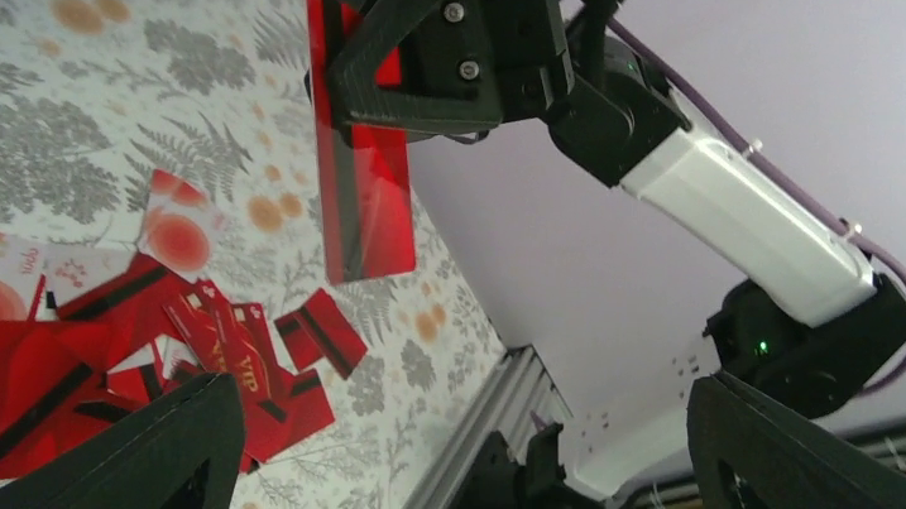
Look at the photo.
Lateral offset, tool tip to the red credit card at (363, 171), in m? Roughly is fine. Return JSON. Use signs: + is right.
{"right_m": -0.03}

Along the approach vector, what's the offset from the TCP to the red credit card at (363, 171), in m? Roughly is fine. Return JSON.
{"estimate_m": 0.08}

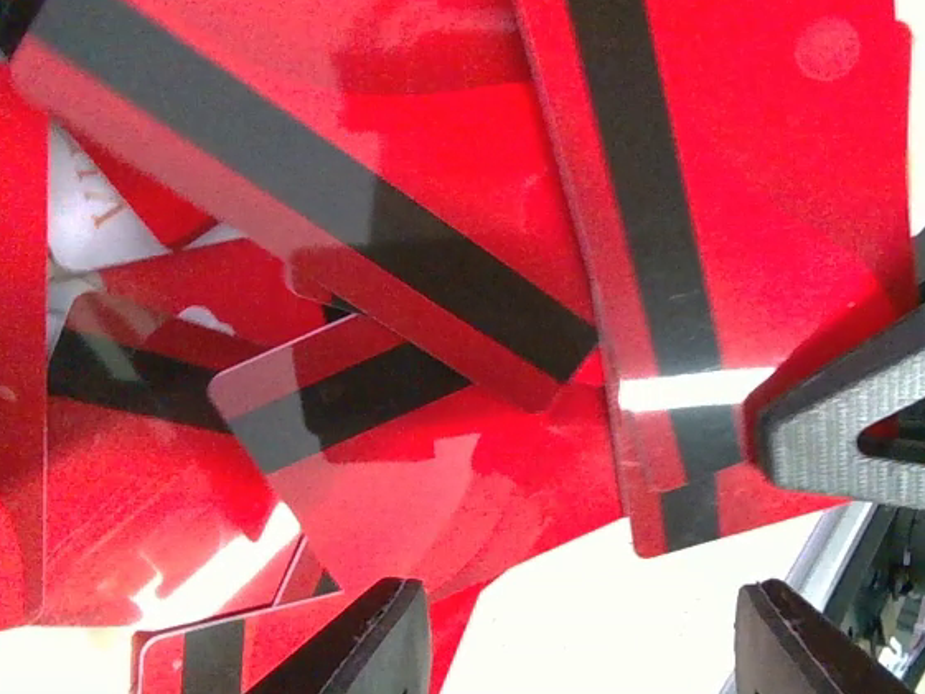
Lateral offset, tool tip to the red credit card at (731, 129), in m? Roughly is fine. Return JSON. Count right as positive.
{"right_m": 0.02}

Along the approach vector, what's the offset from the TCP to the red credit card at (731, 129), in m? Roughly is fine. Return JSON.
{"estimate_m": 0.03}

